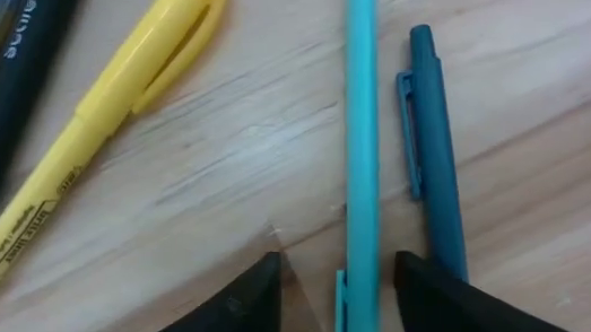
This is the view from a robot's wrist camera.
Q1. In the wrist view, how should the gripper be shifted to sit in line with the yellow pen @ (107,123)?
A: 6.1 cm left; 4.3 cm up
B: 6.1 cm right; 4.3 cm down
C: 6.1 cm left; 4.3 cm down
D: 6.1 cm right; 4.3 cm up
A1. A: 6.1 cm left; 4.3 cm up

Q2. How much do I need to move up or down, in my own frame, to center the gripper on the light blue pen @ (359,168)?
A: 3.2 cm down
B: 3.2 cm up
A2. B: 3.2 cm up

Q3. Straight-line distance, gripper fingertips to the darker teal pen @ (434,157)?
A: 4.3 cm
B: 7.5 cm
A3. A: 4.3 cm

